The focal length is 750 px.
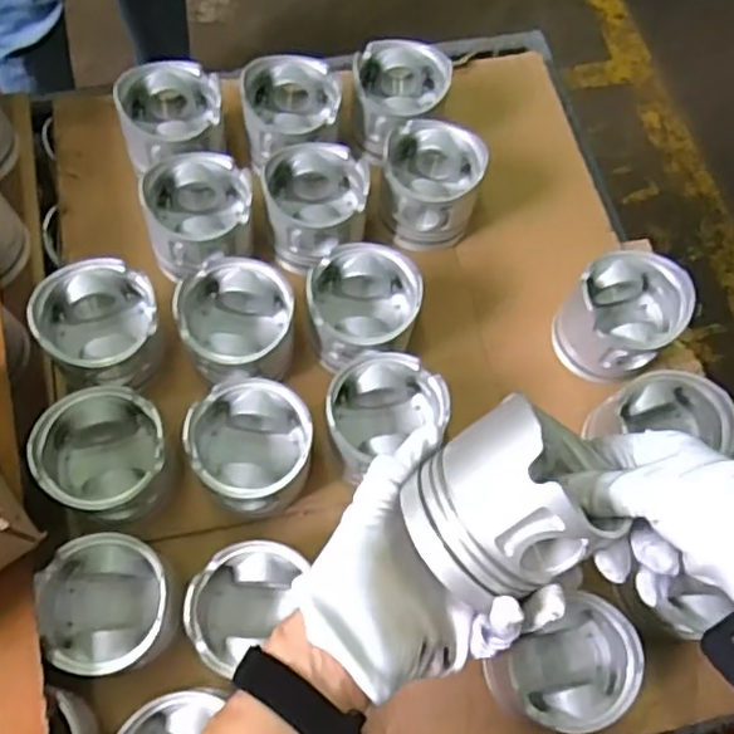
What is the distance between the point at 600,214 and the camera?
755 millimetres

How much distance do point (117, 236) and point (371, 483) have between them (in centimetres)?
41.3

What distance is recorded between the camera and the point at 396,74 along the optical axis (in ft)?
2.47

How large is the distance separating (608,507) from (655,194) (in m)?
1.41

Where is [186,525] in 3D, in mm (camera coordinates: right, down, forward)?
(-147, 129, 607)

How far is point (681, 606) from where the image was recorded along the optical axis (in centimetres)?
54.4

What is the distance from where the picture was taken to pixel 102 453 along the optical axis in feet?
1.92

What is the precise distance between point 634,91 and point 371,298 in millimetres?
1400

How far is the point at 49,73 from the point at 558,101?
85.5cm

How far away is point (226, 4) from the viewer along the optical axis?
181.7 centimetres

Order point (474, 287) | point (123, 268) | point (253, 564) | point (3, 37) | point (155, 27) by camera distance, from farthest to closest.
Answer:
point (155, 27) > point (3, 37) > point (474, 287) > point (123, 268) > point (253, 564)

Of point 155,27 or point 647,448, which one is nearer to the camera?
point 647,448

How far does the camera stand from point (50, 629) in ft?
1.74

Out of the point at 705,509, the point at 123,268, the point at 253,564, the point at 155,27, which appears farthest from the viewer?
the point at 155,27

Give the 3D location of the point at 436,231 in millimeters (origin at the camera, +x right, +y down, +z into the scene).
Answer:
(65, -125, 692)

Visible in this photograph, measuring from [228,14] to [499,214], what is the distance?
135.4 centimetres

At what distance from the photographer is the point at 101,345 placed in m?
0.59

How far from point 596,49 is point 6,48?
131.4 cm

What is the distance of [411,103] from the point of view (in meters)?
0.72

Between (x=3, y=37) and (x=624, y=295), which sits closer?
(x=624, y=295)

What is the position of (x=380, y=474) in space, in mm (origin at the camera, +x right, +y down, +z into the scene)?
(8, 61, 425)

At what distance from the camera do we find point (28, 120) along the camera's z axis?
73.6 centimetres

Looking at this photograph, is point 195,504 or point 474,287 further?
point 474,287
